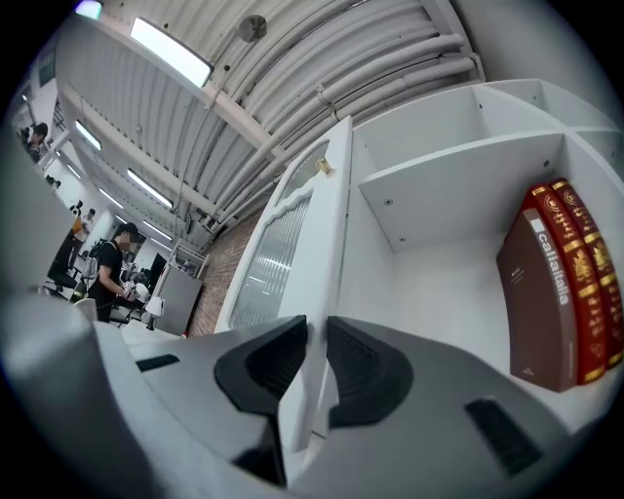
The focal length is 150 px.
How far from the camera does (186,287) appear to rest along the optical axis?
1613mm

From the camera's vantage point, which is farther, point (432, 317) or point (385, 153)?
point (385, 153)

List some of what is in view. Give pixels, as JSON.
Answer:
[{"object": "cabinet door", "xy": [293, 263]}, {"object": "small knob", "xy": [321, 166]}]

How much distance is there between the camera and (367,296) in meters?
0.169

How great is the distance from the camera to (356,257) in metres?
0.162

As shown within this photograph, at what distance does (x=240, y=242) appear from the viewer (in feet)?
5.182

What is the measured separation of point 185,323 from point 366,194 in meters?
2.518

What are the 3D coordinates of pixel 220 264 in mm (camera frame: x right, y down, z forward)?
(-1236, 243, 1727)

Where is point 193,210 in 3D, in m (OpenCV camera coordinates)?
(-2.754, -0.814, 2.728)

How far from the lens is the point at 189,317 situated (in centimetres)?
156.7

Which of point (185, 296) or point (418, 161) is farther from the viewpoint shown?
point (185, 296)

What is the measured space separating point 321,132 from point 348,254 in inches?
43.64

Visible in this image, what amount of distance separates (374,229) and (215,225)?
9.549 ft

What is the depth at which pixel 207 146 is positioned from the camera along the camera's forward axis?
4.803 feet

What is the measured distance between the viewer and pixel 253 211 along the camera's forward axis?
6.162 ft

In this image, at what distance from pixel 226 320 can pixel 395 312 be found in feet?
1.101

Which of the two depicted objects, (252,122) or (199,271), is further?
(199,271)

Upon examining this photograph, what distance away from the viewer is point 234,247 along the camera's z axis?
1.666 m
